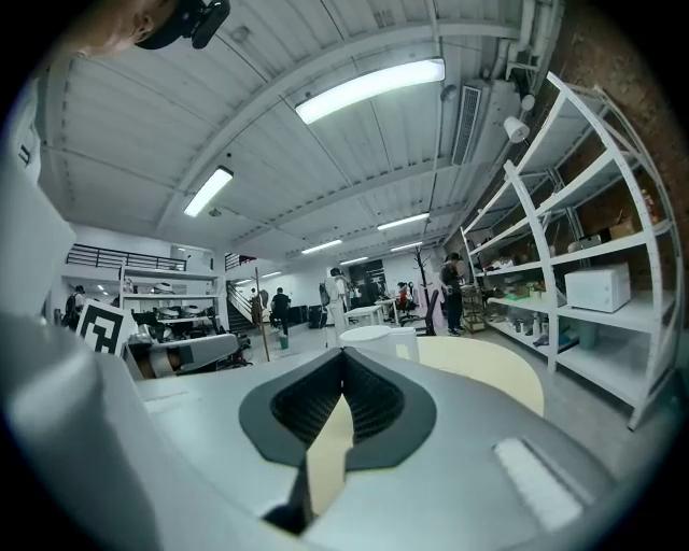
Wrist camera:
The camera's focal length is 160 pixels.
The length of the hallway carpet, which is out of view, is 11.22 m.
Between the spot at (312,201) and the spot seen at (377,338), how far is it? Answer in metres.
Answer: Around 3.10 m
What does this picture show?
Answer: A wide-angle view from a gripper in a large workshop-like room with white shelving on the right, ceiling lights overhead and several people in the background.
Give the depth of the spot seen at (377,338) relative to the camera. Answer in metres.
Answer: Around 0.35 m
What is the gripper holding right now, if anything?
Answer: Nothing visible
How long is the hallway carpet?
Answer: The hallway carpet is 11.22 m long.
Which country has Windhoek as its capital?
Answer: Windhoek is the capital of Namibia.
